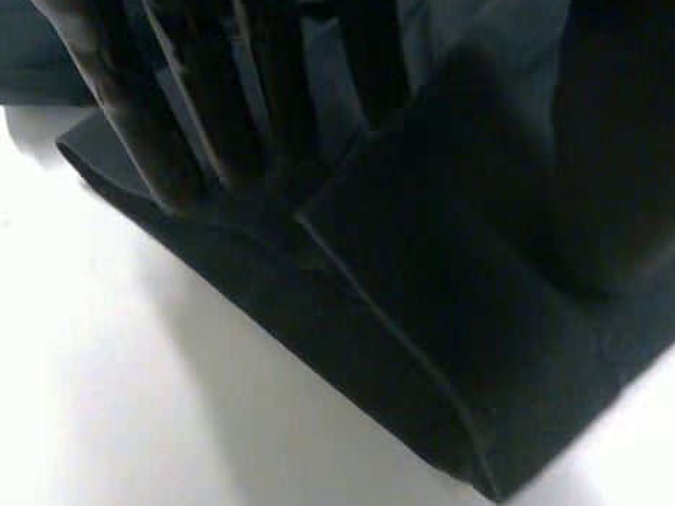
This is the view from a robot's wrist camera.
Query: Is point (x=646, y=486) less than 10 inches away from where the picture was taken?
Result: Yep
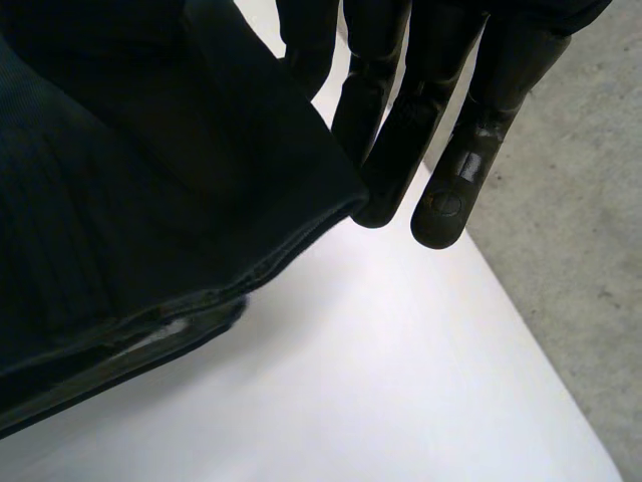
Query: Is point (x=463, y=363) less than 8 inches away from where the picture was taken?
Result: Nope
